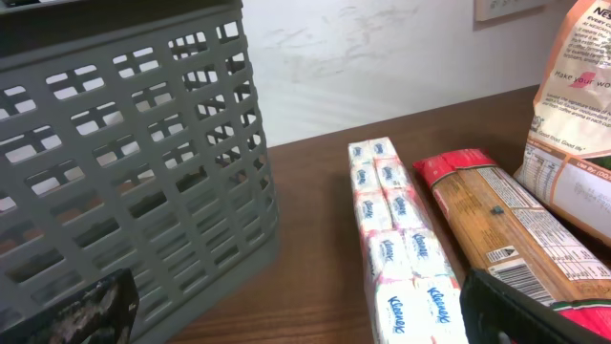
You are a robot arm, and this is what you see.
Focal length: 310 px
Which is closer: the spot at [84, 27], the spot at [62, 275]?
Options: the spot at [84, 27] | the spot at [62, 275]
the spot at [84, 27]
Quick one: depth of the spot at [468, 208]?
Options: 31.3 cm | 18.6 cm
31.3 cm
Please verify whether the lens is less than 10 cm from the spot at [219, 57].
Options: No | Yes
No
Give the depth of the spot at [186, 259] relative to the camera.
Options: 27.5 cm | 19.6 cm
27.5 cm
